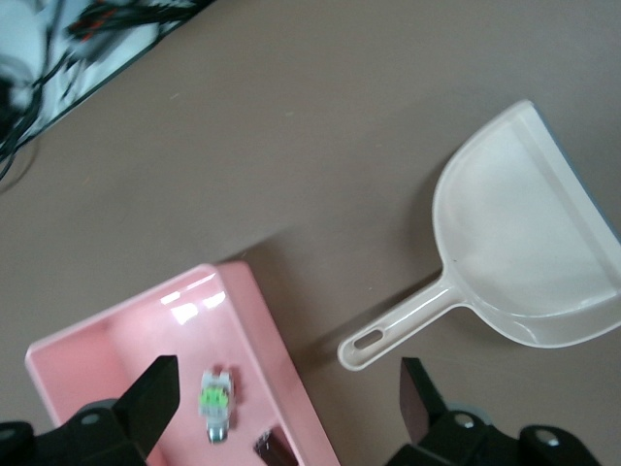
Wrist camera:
- Of the pink bin near (124, 349) and the beige dustpan near (530, 252), which do my fingertips lie closer to?
- The beige dustpan.
- Tell me whether the dark stubby cylinder near (274, 449) is above or below the gripper axis in the wrist view, and how far.
- Down 0.211 m.
- Give the along-axis distance from the fingertip plane to the dark stubby cylinder near (274, 449).
- Approximately 0.259 m.
